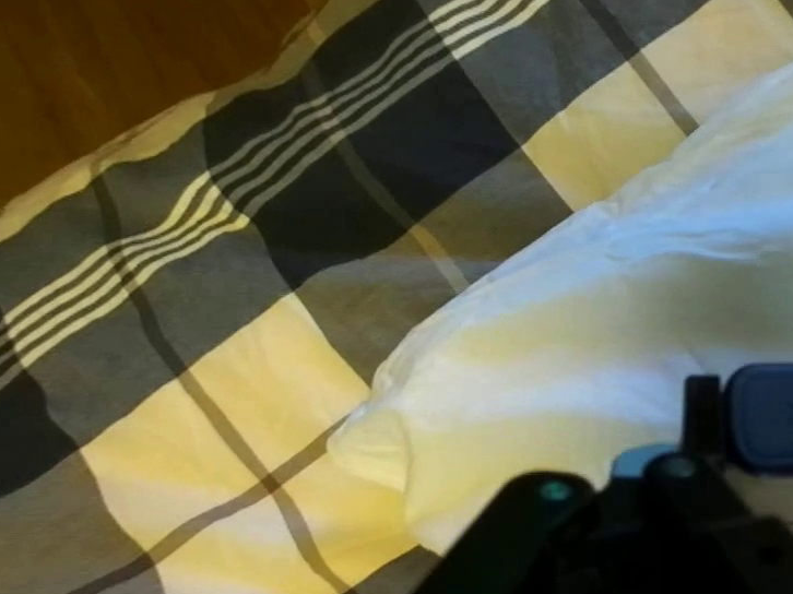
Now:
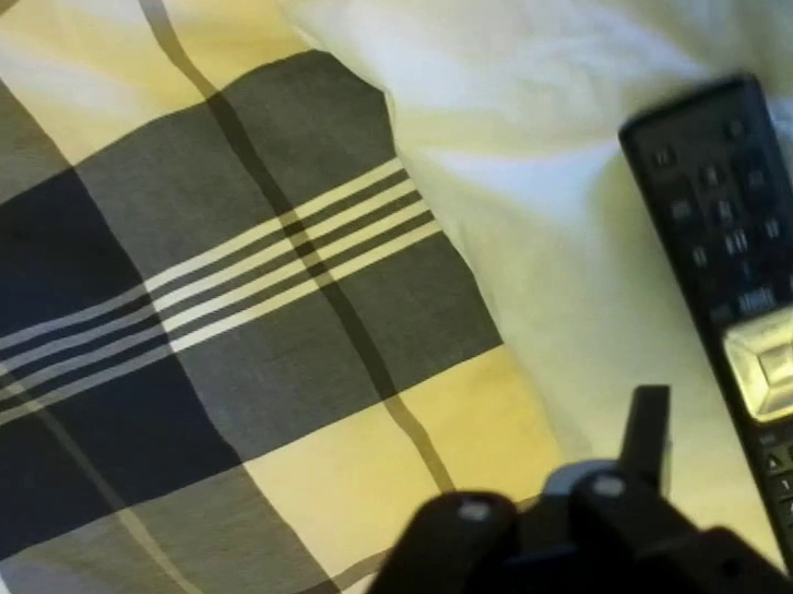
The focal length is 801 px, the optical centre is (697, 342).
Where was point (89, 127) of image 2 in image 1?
out of view
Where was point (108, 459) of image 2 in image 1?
out of view
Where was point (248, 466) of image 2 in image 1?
out of view
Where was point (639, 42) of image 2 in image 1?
hidden
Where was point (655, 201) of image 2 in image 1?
out of view
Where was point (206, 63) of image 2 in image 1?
[341, 567]
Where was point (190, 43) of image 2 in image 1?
[327, 552]
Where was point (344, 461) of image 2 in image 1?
out of view
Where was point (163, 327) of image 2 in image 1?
out of view
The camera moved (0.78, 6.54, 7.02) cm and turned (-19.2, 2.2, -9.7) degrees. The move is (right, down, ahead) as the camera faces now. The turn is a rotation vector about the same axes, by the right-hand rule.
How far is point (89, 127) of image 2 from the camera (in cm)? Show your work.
In image 1: out of view, so can't triangulate
Depth ≈ 36.8 cm
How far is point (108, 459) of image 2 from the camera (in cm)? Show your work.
In image 1: out of view, so can't triangulate
Depth ≈ 39.5 cm
